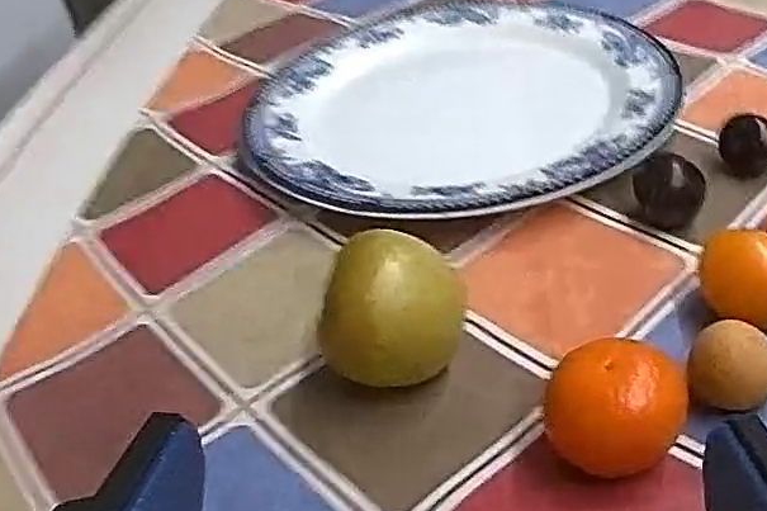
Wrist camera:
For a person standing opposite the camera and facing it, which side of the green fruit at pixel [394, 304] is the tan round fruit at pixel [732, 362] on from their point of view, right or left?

left

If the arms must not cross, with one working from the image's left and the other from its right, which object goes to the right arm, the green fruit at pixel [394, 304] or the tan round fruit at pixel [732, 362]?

the tan round fruit

